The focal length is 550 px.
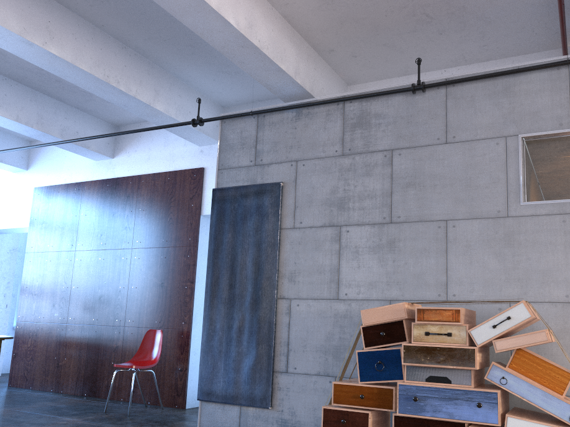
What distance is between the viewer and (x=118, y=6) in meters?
5.31

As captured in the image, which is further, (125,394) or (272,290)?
(125,394)

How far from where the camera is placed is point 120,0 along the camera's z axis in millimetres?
5213

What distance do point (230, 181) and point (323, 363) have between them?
2.17m

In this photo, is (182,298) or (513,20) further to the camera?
(182,298)

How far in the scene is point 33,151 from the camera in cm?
942

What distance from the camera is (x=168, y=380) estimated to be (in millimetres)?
7069

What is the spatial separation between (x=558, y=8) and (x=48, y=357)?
784 cm

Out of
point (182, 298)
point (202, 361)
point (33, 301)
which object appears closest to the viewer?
point (202, 361)

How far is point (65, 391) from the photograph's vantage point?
7.91m

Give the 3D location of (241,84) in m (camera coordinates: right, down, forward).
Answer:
(-0.53, -1.58, 6.80)

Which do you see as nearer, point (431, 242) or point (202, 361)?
point (431, 242)

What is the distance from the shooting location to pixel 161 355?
7203 millimetres

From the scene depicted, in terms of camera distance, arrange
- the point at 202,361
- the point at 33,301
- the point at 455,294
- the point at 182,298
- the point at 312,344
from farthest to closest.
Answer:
the point at 33,301, the point at 182,298, the point at 202,361, the point at 312,344, the point at 455,294

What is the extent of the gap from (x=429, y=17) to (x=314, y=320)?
3037 millimetres

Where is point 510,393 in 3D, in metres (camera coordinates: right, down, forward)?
(1.76, 1.41, 4.19)

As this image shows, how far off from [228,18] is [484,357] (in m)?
3.27

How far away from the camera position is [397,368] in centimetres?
398

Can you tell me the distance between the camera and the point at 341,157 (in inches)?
210

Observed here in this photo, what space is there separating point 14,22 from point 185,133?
256cm

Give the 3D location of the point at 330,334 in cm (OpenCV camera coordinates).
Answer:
(42, 111, 503)

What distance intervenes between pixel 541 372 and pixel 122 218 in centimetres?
615

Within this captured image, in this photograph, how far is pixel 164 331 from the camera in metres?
7.27
